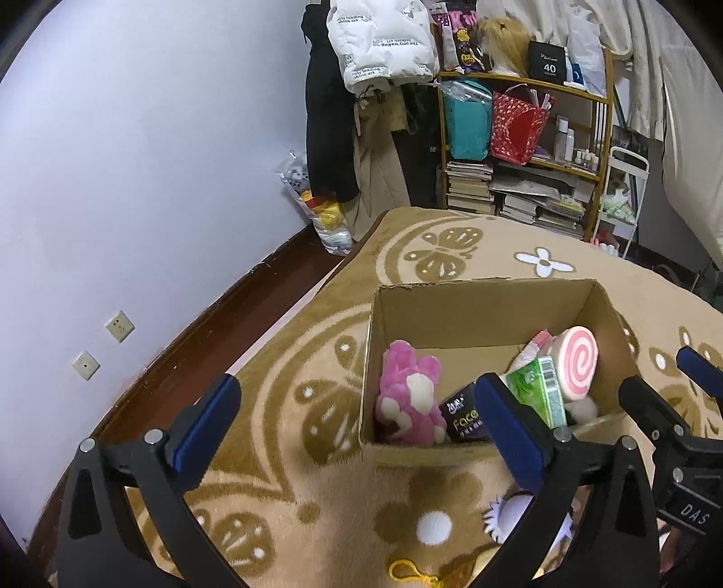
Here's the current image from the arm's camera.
Which lies at the greater depth: the spot at [288, 175] or the spot at [523, 302]? Reply in plain English.
Ranking the spot at [288, 175] and the spot at [523, 302] by depth, the farther comes out as the spot at [288, 175].

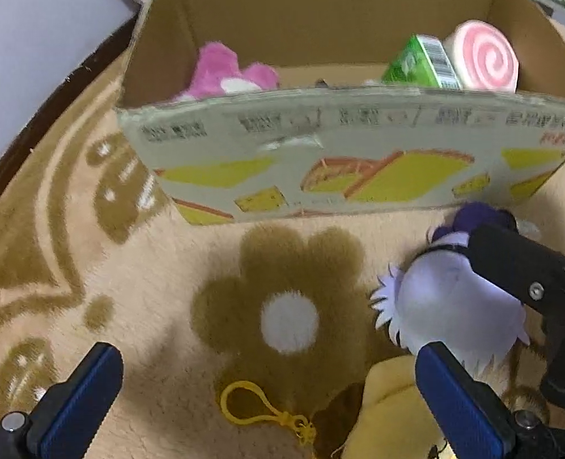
Which lies at the greater depth: the spot at [177, 282] or the spot at [200, 147]? Reply in plain English.
Ranking the spot at [177, 282] and the spot at [200, 147] by depth, the farther comes out as the spot at [177, 282].

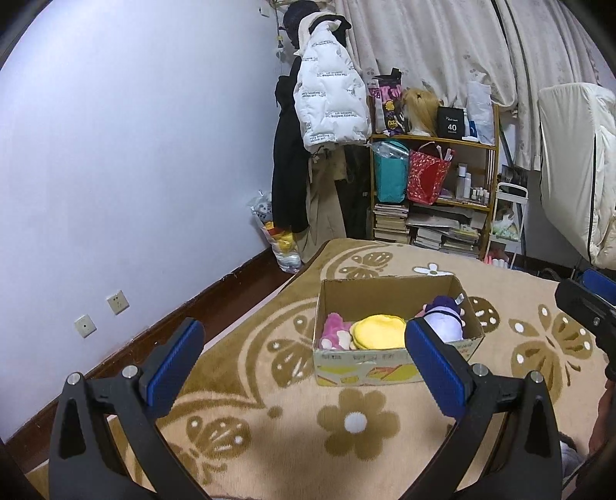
Which lies at the greater depth: the spot at [396, 180] or the spot at [275, 239]? Reply in plain English.
Ranking the spot at [396, 180] and the spot at [275, 239] by depth, the farther comes out as the spot at [275, 239].

